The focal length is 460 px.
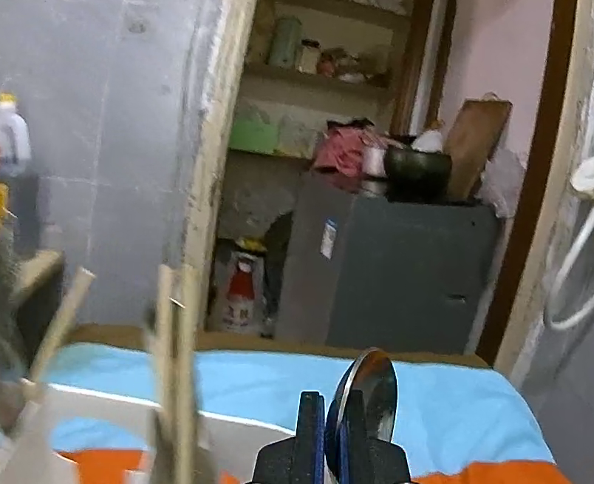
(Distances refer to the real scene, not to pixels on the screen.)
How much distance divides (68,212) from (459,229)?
100.5cm

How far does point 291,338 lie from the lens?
1.510 m

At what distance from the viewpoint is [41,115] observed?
643mm

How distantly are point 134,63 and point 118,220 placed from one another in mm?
258

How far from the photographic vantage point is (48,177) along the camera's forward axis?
0.669m

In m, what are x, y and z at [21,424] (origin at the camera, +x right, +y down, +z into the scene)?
(-0.111, 0.069, 0.146)

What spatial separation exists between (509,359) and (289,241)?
884 millimetres

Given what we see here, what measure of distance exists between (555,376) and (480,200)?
0.587 metres

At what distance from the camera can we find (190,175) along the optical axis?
72.0cm

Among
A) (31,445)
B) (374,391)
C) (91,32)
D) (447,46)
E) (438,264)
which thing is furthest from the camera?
(447,46)

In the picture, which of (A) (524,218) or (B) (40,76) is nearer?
(B) (40,76)

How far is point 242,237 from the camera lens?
2.011 meters

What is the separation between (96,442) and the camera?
0.280 m

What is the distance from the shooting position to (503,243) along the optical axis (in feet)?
4.020

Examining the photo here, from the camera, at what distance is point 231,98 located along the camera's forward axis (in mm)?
725

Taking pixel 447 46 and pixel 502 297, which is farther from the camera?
pixel 447 46

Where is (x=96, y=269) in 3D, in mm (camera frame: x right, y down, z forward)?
(-342, 41, 720)

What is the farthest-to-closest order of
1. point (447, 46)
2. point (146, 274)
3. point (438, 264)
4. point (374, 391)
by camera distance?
1. point (447, 46)
2. point (438, 264)
3. point (146, 274)
4. point (374, 391)

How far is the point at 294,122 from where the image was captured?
204.3 centimetres

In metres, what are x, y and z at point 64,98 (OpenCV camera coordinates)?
(-0.377, -0.240, 0.644)

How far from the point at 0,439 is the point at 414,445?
1.075 feet

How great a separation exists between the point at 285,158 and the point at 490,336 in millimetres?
1278

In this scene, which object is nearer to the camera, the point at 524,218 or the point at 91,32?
the point at 91,32
